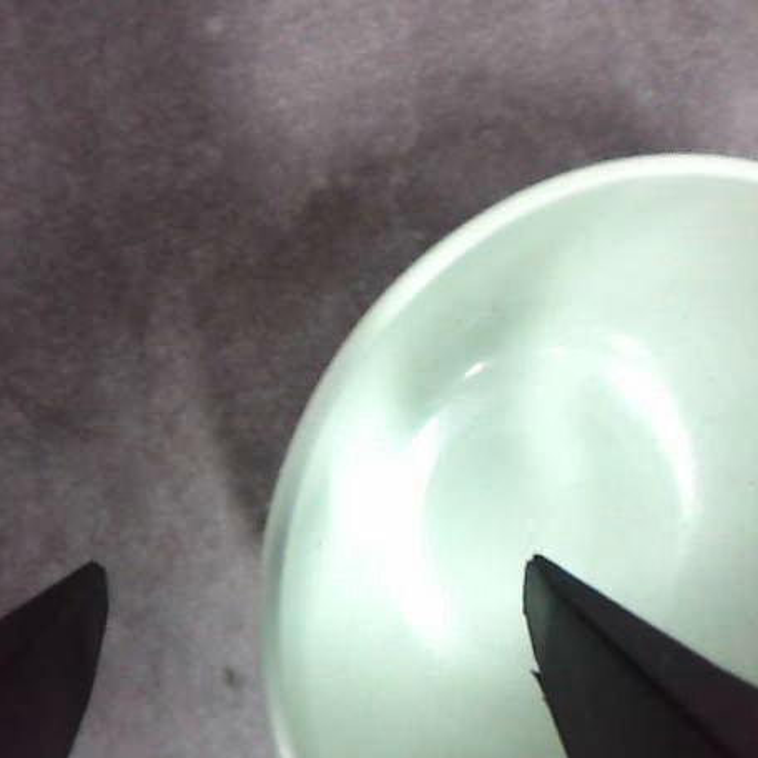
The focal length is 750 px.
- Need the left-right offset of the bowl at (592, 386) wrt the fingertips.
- The side offset from the fingertips to the bowl at (592, 386) works out to 5.9 centimeters to the right.
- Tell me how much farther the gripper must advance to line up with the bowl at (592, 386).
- Only counting the approach direction, the bowl at (592, 386) is forward of the fingertip plane by 5.1 centimeters.
